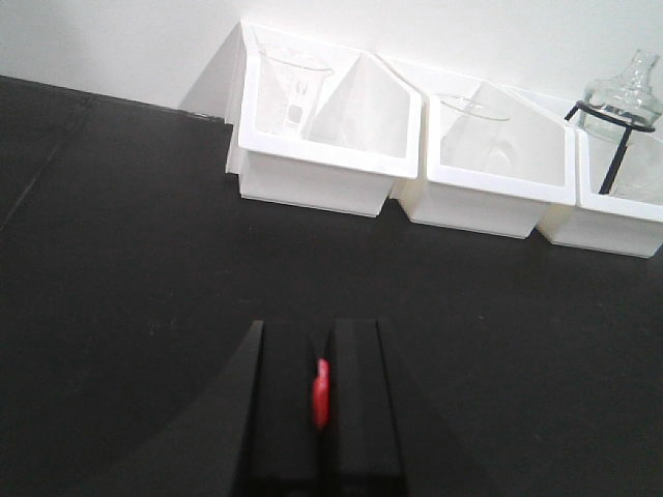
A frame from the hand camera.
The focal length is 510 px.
in the picture how much farther away the point at (642, 404) is than the point at (104, 422)
Use metres. Answer in a sentence.
Answer: The point at (642, 404) sits 0.109 m further back.
in the picture how much farther away the point at (624, 170) is than the point at (119, 408)
Use metres. Answer in a sentence.
Answer: The point at (624, 170) sits 0.365 m further back.
in the picture how much farther away the point at (415, 125) is than the point at (30, 369)
Use metres. Answer in a sentence.
Answer: The point at (415, 125) sits 0.202 m further back.
Camera distance of the point at (120, 362), in metres? Tell me briefly.
Answer: 0.257 m, roughly.
Q: distance between the point at (415, 125) and the point at (624, 170), in metres? Tell me briefly.
Answer: Roughly 0.314 m in a straight line.
